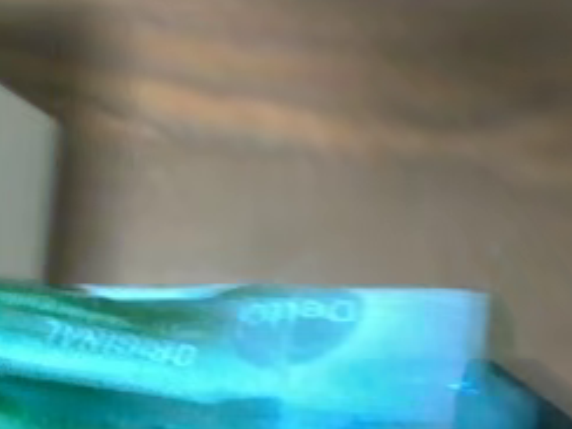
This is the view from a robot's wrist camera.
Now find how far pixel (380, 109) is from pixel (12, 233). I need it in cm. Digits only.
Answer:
16.1
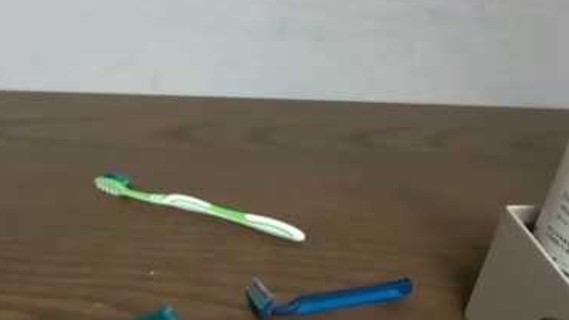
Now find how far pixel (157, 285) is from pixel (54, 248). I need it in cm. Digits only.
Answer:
8.8
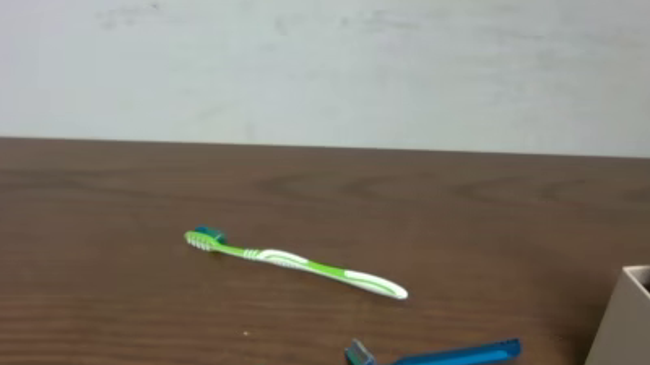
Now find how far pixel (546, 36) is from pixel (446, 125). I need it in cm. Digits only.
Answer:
14.6
